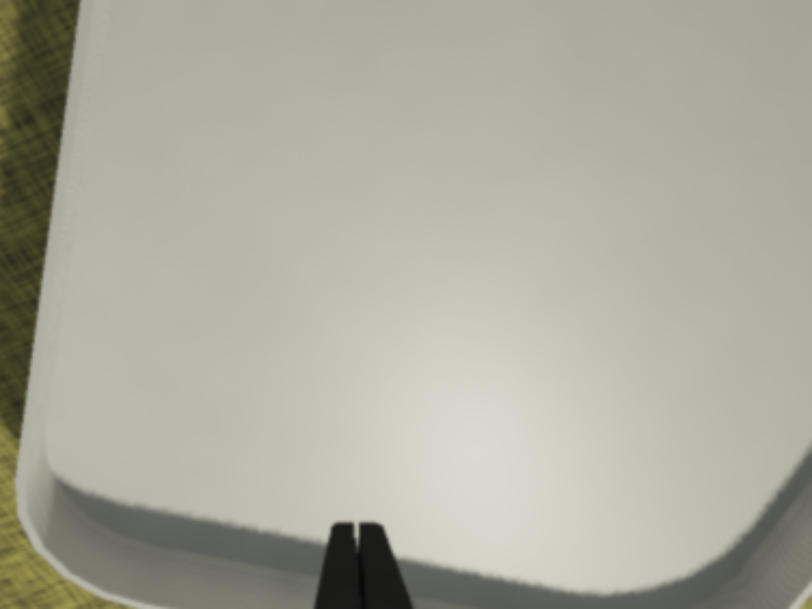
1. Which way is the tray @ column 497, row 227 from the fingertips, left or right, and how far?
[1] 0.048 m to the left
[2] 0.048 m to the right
[2]
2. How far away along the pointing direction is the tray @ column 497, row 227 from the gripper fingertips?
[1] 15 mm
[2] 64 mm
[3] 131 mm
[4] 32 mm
[3]
